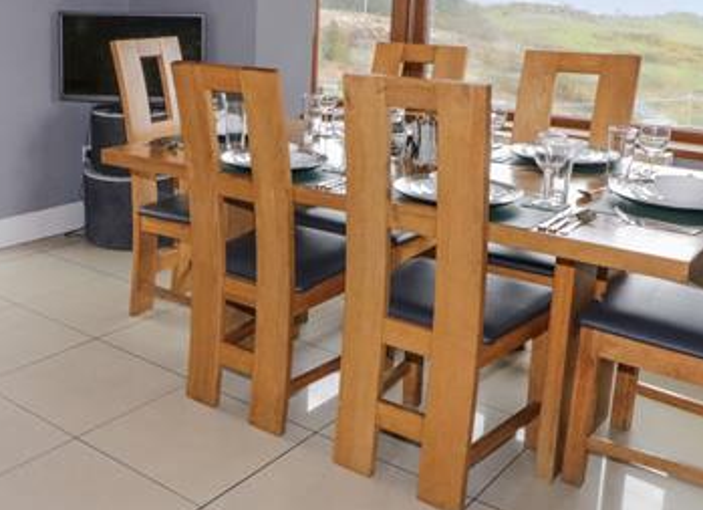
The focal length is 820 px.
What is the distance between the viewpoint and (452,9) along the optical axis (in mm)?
4094

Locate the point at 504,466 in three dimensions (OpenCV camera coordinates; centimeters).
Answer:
(40, 56, 244)

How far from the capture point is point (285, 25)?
392 cm

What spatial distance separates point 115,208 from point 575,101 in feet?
7.35

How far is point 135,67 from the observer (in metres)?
2.89

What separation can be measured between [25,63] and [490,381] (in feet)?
8.60

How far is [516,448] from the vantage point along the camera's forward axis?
99.8 inches

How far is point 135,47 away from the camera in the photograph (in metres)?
2.91

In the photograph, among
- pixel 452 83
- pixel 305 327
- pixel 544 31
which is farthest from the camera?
pixel 544 31

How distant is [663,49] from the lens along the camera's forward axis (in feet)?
12.3

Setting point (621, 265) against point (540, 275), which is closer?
point (621, 265)

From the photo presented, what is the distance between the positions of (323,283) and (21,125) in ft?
7.43

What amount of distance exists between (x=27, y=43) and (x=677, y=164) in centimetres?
299

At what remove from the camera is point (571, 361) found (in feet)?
7.61

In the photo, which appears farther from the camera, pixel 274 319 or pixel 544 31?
pixel 544 31

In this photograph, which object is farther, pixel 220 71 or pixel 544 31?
pixel 544 31

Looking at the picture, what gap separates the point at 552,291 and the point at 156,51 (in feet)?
5.57

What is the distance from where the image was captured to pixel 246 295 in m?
2.42

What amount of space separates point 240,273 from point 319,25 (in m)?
2.25

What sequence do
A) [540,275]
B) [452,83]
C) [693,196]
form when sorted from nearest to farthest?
[452,83]
[693,196]
[540,275]

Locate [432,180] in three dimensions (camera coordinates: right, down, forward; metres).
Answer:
(0.21, -0.21, 2.23)

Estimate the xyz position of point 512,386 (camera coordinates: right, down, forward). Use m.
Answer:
(0.51, 0.42, 2.92)

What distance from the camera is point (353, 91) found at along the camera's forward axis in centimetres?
190
